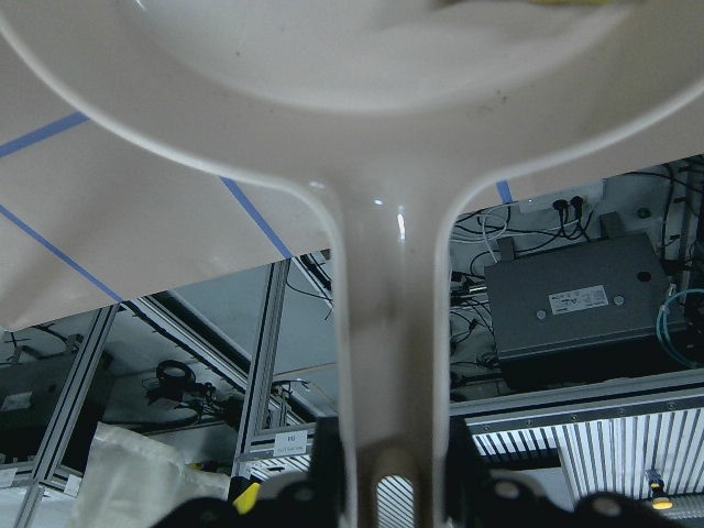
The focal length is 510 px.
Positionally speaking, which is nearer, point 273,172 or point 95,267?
point 273,172

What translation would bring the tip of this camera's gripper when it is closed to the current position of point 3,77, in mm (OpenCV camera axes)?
(-285, -205, 235)

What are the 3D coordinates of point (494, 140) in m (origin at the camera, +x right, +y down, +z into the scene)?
(0.040, -0.036, 0.145)

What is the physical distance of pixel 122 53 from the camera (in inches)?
5.52

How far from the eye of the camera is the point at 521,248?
4.936 feet

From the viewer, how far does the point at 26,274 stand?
0.584 meters

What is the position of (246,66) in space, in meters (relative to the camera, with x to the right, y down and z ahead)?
(-0.033, -0.061, 0.157)

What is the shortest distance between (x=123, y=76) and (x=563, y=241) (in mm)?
1496

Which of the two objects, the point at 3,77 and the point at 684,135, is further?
the point at 684,135

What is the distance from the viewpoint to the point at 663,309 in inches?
47.49

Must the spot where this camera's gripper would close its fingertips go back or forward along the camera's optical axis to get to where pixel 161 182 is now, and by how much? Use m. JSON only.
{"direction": "forward", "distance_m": 0.315}

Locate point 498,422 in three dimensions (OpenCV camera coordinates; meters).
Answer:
(0.267, 0.289, 0.937)

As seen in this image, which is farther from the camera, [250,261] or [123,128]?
[250,261]

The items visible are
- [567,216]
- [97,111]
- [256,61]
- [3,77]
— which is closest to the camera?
[97,111]

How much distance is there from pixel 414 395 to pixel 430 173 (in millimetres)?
60

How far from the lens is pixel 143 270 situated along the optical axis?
57.4 cm

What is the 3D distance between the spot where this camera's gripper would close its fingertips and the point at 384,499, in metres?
0.030

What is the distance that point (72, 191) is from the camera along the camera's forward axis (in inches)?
19.17

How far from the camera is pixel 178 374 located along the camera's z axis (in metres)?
2.280

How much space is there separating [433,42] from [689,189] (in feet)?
4.825

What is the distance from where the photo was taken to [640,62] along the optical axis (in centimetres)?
14.1

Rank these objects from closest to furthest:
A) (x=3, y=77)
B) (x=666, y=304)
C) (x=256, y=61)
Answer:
(x=256, y=61)
(x=3, y=77)
(x=666, y=304)

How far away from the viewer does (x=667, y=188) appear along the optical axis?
4.449 ft

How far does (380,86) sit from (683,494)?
141.0 centimetres

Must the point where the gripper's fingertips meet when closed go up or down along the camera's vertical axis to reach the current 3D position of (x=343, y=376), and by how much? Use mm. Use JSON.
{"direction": "up", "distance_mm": 29}

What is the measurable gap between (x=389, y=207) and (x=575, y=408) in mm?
899

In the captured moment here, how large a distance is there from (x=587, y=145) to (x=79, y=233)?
1.735 ft
